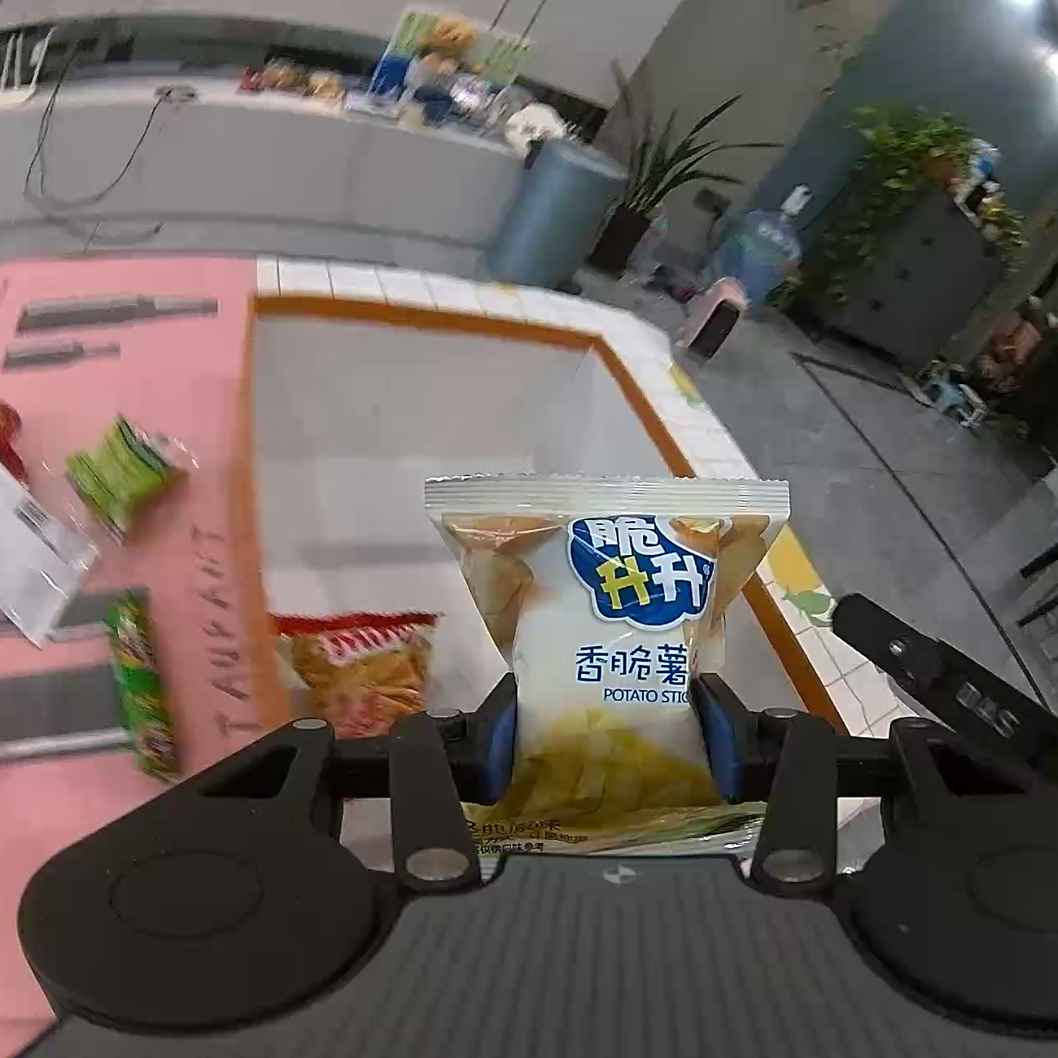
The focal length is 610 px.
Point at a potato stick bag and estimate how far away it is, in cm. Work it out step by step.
Position in the image: (604, 585)
Endpoints: (607, 479), (607, 838)
Size in pixels = 838 - 479 = 359 px
Physical size ≈ 8.0 cm
Depth = focal length × physical size / size in pixels = 610 × 8.0 / 359 = 13.6 cm
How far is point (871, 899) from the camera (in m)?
0.051
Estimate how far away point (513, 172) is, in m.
1.334
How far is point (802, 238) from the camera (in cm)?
226.3
